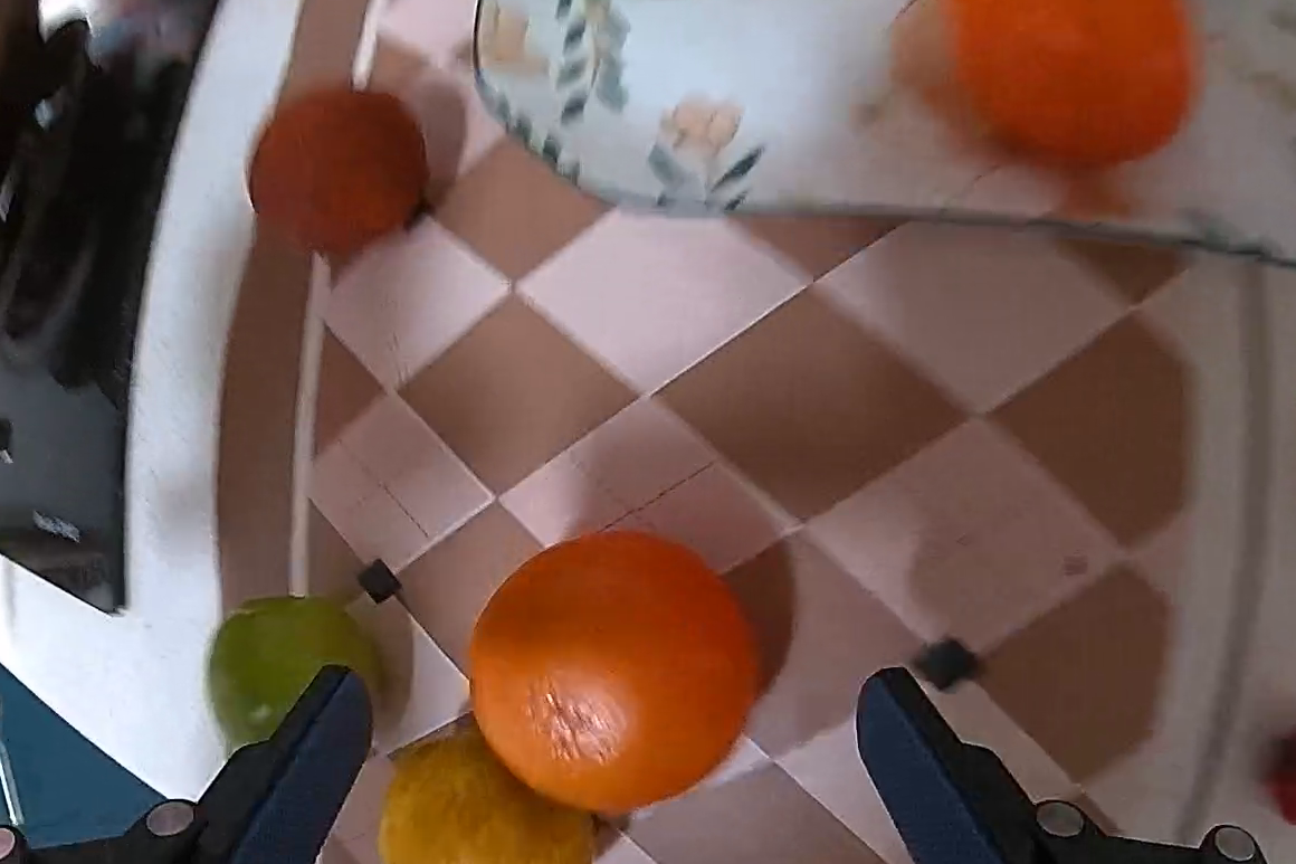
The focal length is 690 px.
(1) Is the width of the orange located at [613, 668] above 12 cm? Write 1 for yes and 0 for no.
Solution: 0
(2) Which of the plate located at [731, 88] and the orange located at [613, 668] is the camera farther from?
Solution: The plate.
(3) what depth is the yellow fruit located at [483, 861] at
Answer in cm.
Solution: 14.2 cm.
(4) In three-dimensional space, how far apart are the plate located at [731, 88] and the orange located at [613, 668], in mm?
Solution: 148 mm.
